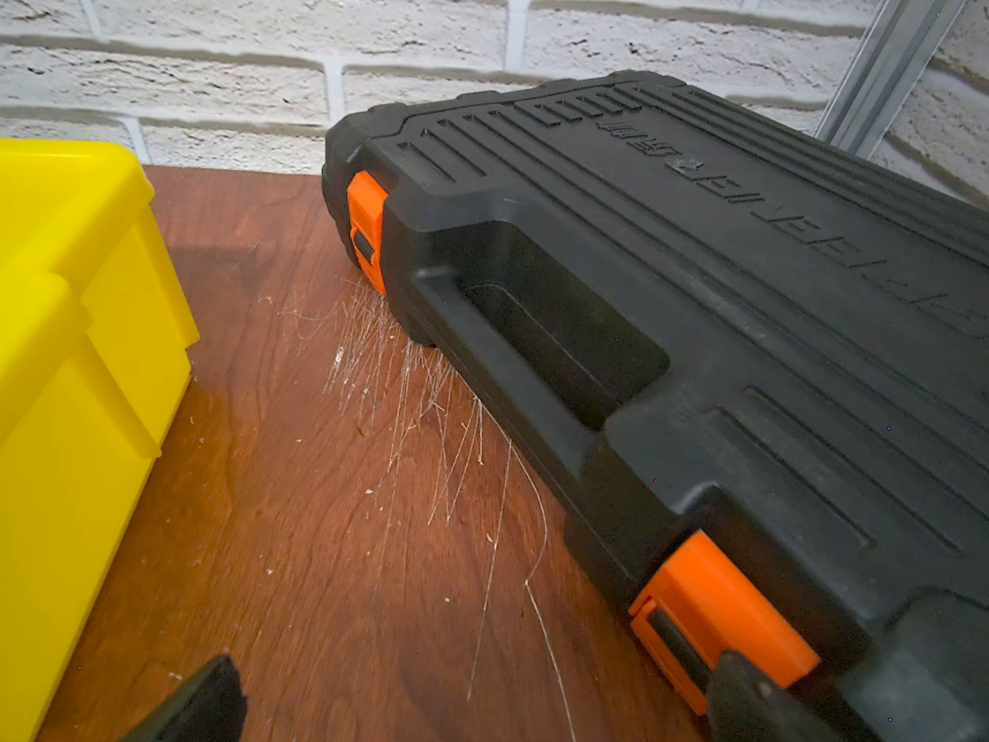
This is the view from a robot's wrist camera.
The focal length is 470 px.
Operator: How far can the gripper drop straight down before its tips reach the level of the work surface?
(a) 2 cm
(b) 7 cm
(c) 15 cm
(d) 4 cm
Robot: b
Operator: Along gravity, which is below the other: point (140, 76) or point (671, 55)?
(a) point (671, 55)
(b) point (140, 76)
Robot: b
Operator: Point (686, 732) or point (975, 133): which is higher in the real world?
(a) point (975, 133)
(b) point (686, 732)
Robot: a
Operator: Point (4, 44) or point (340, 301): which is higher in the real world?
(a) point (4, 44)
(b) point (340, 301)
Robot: a
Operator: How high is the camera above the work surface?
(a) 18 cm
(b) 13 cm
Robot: a
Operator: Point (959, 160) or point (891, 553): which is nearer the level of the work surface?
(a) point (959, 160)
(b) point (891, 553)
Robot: a
